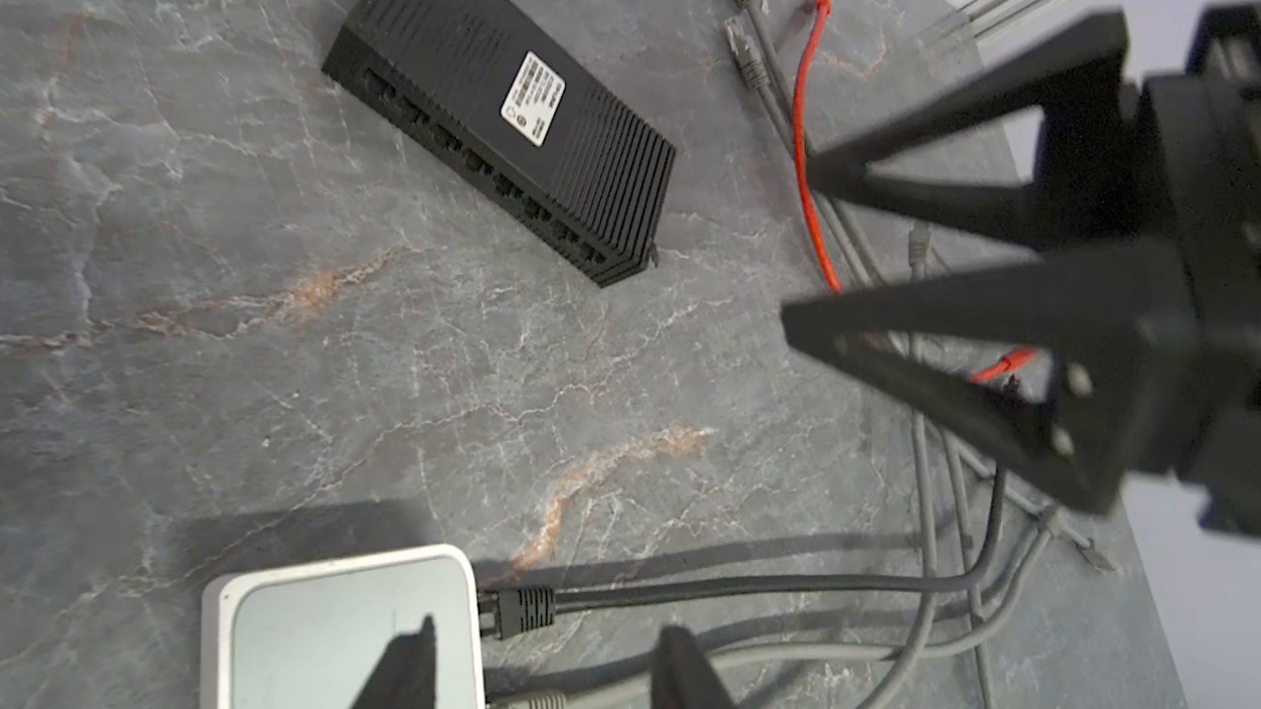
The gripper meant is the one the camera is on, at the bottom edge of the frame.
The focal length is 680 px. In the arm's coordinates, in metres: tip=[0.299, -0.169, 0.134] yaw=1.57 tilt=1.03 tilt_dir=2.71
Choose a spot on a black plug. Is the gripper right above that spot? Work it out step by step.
Black plug: pixel (517, 608)
Spot straight below the gripper: (296, 651)
Offset right in the picture ≈ 0.070 m
Offset up in the picture ≈ 0.009 m
Picture right, in the arm's axes = (cos(yaw), sin(yaw)) = (cos(1.57), sin(1.57)) = (0.001, 1.000)
Picture up, in the arm's axes = (-sin(yaw), cos(yaw)) = (-1.000, 0.001)
Move = offset right · picture right + offset up · picture up = 0.070 · (0.001, 1.000) + 0.009 · (-1.000, 0.001) = (-0.009, 0.070) m
Target = tip + move = (0.299, -0.169) + (-0.009, 0.070) = (0.290, -0.099) m
Distance to move = √((-0.009)² + 0.070²) = 0.071 m
Lined up (within 0.02 m)? 0.071 ≥ 0.02, so no
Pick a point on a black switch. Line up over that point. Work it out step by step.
Black switch: pixel (502, 105)
Spot straight below the gripper: (296, 651)
Offset right in the picture ≈ 0.051 m
Offset up in the picture ≈ 0.170 m
Picture right, in the arm's axes = (cos(yaw), sin(yaw)) = (cos(1.57), sin(1.57)) = (0.001, 1.000)
Picture up, in the arm's axes = (-sin(yaw), cos(yaw)) = (-1.000, 0.001)
Move = offset right · picture right + offset up · picture up = 0.051 · (0.001, 1.000) + 0.170 · (-1.000, 0.001) = (-0.170, 0.051) m
Target = tip + move = (0.299, -0.169) + (-0.170, 0.051) = (0.129, -0.118) m
Distance to move = √((-0.170)² + 0.051²) = 0.177 m
Lined up before the move (within 0.02 m)? 0.177 ≥ 0.02, so no
